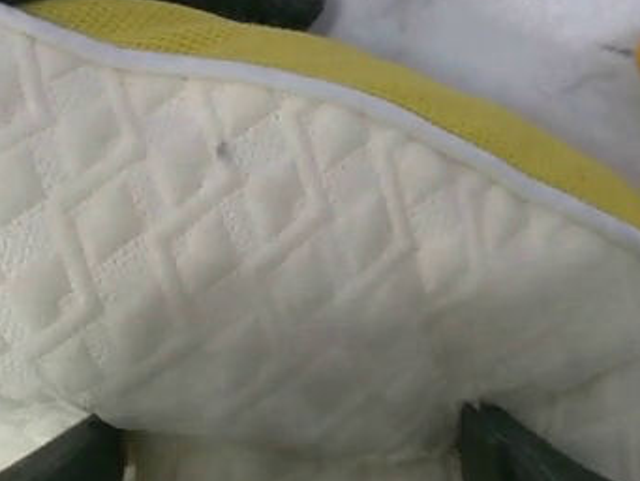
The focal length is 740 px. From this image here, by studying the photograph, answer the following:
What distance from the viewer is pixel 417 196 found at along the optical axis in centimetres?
12.0

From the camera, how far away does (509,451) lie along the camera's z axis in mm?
115

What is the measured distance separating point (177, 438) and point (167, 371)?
0.02 metres

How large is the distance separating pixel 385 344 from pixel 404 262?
0.01m

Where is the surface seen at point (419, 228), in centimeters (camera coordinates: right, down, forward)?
(1.6, -0.2, 12.1)

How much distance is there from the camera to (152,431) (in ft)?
0.45

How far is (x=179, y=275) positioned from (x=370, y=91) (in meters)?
0.04

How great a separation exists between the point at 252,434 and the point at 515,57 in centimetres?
10.3

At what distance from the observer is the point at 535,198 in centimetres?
11.9

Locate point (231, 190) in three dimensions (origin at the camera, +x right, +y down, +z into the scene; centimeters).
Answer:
(-1.4, -0.8, 12.0)

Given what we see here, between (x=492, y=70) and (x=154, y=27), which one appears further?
(x=492, y=70)

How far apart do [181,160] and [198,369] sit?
0.04 meters

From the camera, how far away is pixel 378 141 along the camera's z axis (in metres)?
0.12

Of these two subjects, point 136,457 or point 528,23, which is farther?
point 528,23

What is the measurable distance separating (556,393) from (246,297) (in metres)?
0.06

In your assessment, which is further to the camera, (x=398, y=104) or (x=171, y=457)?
(x=171, y=457)

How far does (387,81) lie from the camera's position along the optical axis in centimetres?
12.1

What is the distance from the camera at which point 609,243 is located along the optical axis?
118 millimetres

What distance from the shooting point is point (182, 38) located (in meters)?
0.12

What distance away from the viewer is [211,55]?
0.392 feet

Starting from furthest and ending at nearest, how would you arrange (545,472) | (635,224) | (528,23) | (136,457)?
(528,23)
(136,457)
(635,224)
(545,472)

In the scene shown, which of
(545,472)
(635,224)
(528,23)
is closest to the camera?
(545,472)

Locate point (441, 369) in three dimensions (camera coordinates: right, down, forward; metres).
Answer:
(0.021, 0.022, 0.126)
